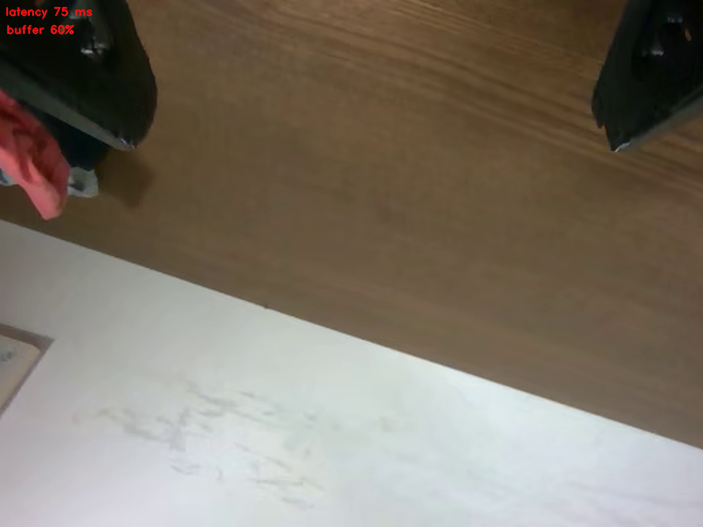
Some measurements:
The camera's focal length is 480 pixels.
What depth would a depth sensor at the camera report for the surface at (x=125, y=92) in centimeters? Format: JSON {"answer_cm": 8.9}
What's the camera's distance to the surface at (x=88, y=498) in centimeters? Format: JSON {"answer_cm": 51.3}
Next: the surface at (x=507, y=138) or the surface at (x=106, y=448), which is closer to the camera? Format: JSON {"answer": "surface at (x=507, y=138)"}
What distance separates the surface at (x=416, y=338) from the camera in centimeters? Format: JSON {"answer_cm": 57.7}
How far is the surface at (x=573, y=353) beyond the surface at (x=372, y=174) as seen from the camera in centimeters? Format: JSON {"answer_cm": 12.8}
